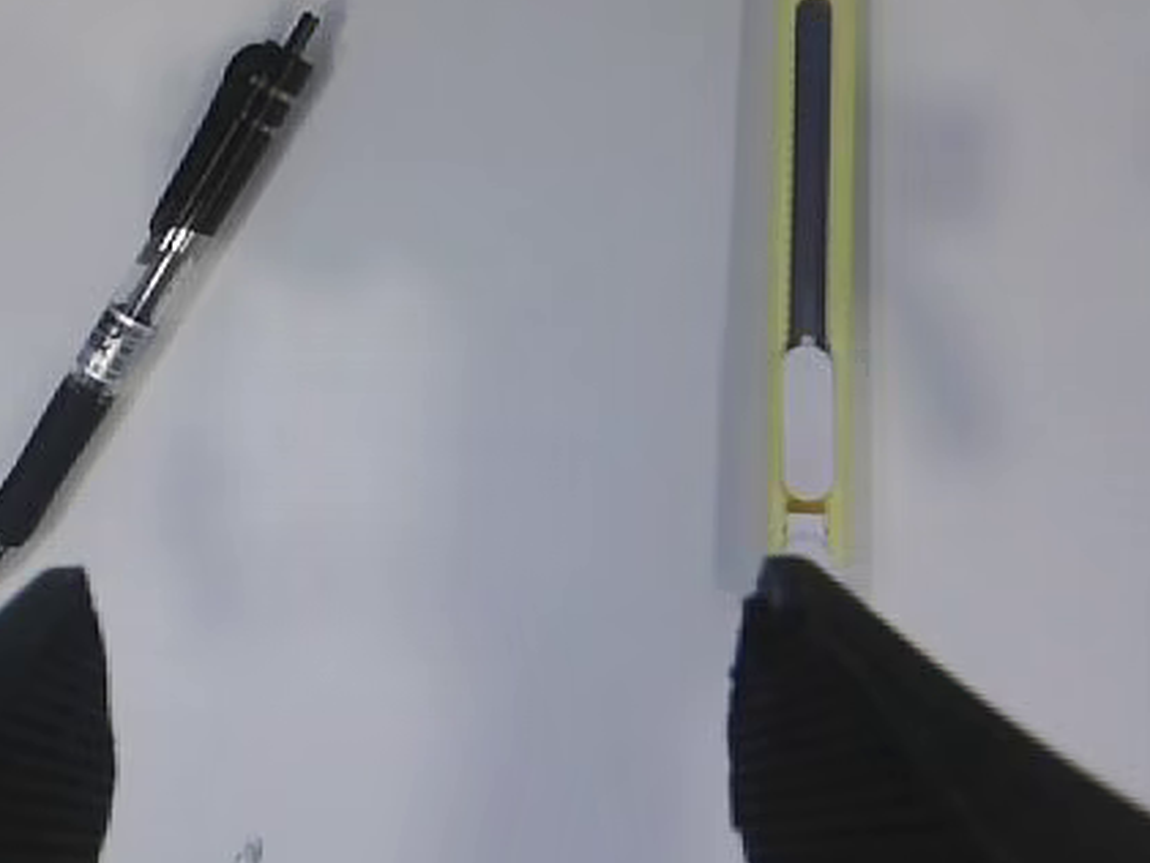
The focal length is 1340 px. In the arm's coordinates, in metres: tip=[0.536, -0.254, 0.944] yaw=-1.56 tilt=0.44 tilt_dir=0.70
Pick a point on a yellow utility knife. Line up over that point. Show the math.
Yellow utility knife: at (815, 132)
Where the gripper would land: (611, 377)
Gap right in the picture ≈ 0.039 m
Gap up in the picture ≈ 0.048 m
Picture right, in the arm's axes = (cos(yaw), sin(yaw)) = (cos(-1.56), sin(-1.56)) = (0.011, -1.000)
Picture up, in the arm's axes = (-sin(yaw), cos(yaw)) = (1.000, 0.011)
Move = gap right * picture right + gap up * picture up = 0.039 * (0.011, -1.000) + 0.048 * (1.000, 0.011) = (0.048, -0.038) m
Goal = tip + move = (0.536, -0.254) + (0.048, -0.038) = (0.584, -0.292) m
Distance to move = sqrt(0.048^2 + (-0.038)^2) = 0.061 m
Lined up before moving (within 0.02 m)? 0.061 >= 0.02, so no
